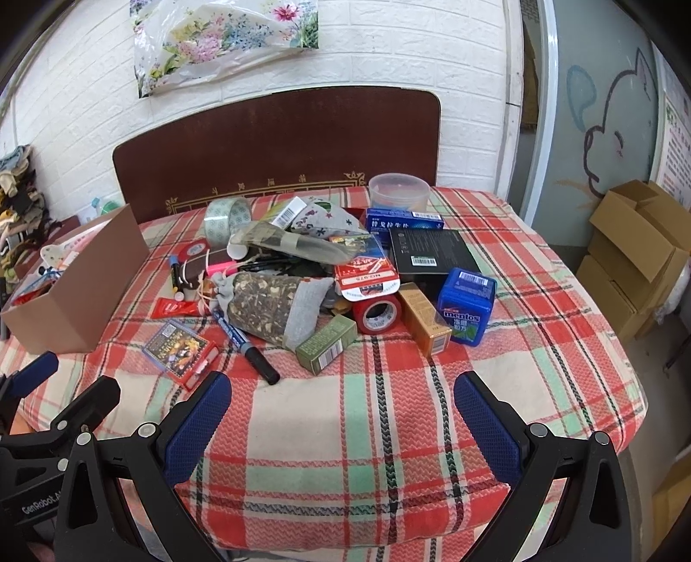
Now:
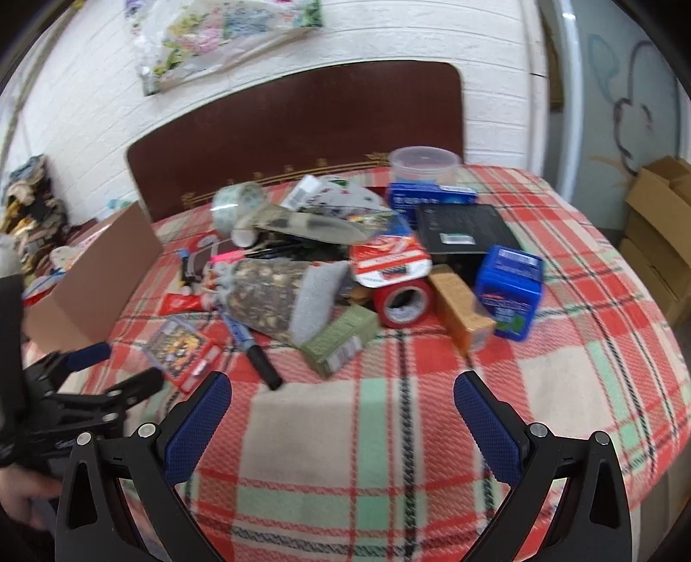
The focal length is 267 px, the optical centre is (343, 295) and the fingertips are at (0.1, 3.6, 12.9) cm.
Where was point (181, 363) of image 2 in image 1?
[184, 362]
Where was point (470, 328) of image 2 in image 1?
[432, 335]
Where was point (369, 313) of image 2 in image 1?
[350, 322]
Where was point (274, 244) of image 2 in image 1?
[263, 258]
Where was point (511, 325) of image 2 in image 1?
[466, 333]
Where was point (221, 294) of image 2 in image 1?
[220, 301]
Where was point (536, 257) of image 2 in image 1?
[489, 278]
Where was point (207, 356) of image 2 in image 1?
[207, 356]
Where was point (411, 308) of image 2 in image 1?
[384, 318]
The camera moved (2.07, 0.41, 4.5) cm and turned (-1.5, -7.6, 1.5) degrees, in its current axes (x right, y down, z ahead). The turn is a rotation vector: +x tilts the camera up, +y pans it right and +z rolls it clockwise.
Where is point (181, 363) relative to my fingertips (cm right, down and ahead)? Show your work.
Same point in image 1: (184, 362)
Lens distortion: large, but it mostly cancels out here
With the camera's turn undone = (184, 362) rotated by (1.5, 7.6, -1.5) degrees = (231, 354)
Shift in x = 231 - 181 = 50 px
Pixels from centre = 231 - 343 = -112 px
Depth = (focal length * move right - pixels from centre * move ahead) / shift = (267 * 2.07 - (-112) * 4.5) / 50 = (552.69 - (-504)) / 50 = 1056.69 / 50 = 21.1 cm
Right of the camera ~ -15.3 cm
Down from the camera ~ 6.4 cm
Offset = (right, down, depth) - fingertips = (-15.3, 6.4, 21.1) - (0.1, 3.6, 12.9) = (-15.4, 2.8, 8.2) cm
If I closed now, would that point be between the fingertips? no
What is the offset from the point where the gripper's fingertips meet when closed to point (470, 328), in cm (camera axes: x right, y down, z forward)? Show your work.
Same point in image 1: (432, 335)
Lens distortion: small
With the camera's turn undone = (432, 335) rotated by (1.5, 7.6, -1.5) degrees = (474, 327)
Shift in x = 474 - 470 = 4 px, too small to triangulate
Depth by eye ~ 16.8 cm
Right of the camera ~ 8.7 cm
Down from the camera ~ 2.2 cm
Offset = (right, down, depth) - fingertips = (8.7, 2.2, 16.8) - (0.1, 3.6, 12.9) = (8.6, -1.4, 3.9) cm
If I closed now, would that point be between the fingertips? no
